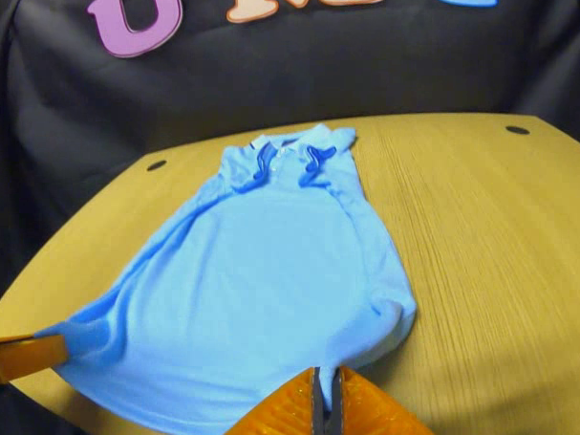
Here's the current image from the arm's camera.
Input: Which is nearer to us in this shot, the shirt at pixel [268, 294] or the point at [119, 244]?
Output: the shirt at pixel [268, 294]
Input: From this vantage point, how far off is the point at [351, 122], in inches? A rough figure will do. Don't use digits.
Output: twenty-seven inches
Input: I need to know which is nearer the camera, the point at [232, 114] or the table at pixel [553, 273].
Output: the table at pixel [553, 273]
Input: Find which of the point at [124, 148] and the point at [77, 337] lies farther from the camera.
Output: the point at [124, 148]
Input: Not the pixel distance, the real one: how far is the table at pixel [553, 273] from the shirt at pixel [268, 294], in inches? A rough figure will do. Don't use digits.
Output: eleven inches
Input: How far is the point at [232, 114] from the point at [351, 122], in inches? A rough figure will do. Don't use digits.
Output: twelve inches
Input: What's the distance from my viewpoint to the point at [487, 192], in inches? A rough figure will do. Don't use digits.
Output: thirteen inches
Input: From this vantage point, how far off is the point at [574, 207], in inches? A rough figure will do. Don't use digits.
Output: eleven inches
